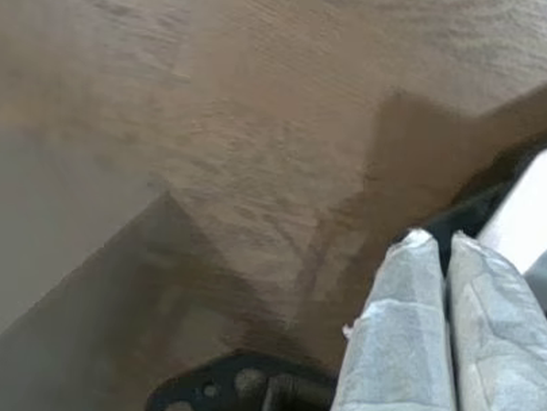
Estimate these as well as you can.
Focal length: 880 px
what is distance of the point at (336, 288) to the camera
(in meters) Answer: around 1.002m
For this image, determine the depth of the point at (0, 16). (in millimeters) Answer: around 984mm
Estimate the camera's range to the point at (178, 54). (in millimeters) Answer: around 965mm
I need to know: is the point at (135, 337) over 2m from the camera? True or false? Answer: false
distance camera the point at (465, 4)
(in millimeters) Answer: around 910mm
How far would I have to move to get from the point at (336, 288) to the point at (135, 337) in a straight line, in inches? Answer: around 9.8in
